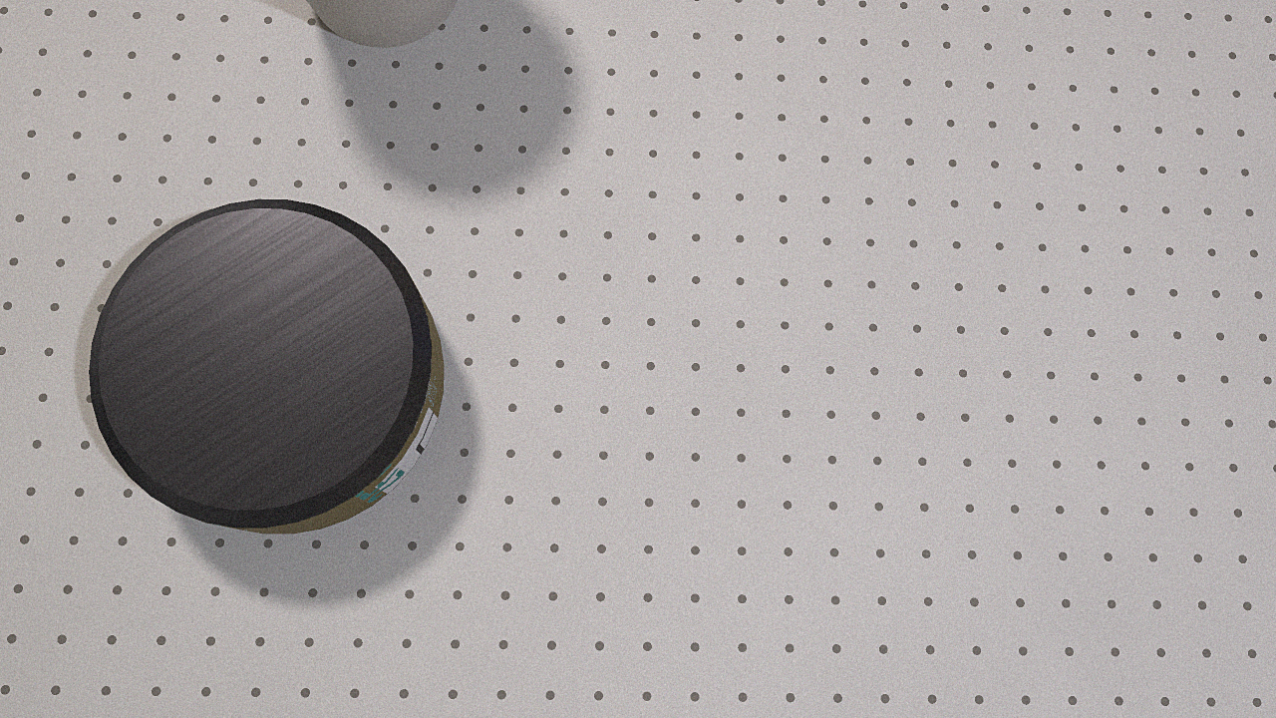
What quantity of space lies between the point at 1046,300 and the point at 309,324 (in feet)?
0.683

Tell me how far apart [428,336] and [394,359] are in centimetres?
1.1

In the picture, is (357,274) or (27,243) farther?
(27,243)

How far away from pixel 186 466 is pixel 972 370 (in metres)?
0.214

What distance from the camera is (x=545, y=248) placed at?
322 mm

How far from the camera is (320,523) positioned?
287 mm

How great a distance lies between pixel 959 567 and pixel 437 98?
20.3 cm

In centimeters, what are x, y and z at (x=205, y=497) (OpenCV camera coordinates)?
(-10.4, 3.3, 26.8)

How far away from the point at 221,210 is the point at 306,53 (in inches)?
2.79

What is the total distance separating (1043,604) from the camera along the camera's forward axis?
0.307 meters

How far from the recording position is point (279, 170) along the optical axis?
0.323 m

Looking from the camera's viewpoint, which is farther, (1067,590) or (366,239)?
(1067,590)

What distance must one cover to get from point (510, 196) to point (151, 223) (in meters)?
0.103

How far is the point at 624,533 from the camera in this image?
12.05 inches

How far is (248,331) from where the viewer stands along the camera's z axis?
277mm

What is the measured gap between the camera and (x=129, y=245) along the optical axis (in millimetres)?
316

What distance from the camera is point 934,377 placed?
12.58 inches

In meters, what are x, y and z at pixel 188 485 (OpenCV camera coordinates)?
(-0.109, 0.031, 0.269)

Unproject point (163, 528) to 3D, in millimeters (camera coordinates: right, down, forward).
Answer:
(-128, 46, 300)

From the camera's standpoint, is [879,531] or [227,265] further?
[879,531]

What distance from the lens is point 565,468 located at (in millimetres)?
309
